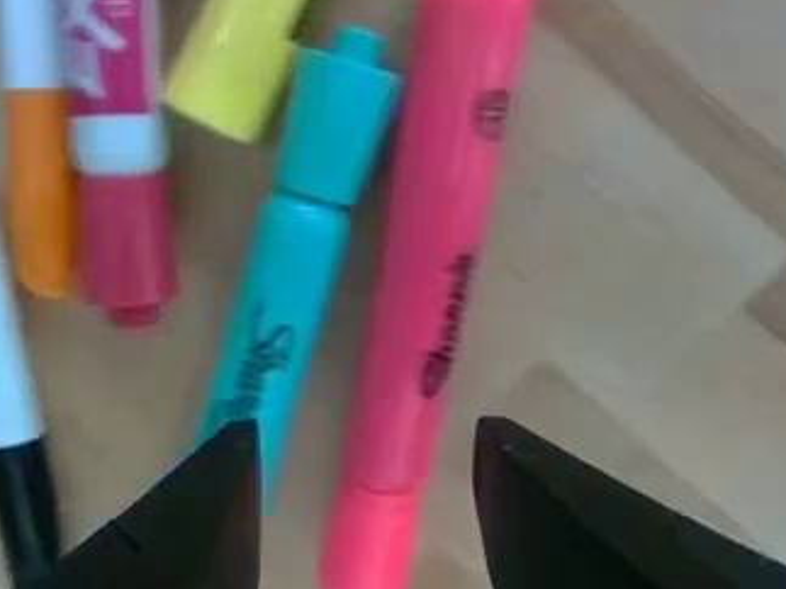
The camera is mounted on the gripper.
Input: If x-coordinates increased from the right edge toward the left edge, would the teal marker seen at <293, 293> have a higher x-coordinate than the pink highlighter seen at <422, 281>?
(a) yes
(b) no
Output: a
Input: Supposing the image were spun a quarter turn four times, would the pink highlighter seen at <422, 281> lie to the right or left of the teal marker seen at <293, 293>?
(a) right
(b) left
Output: a
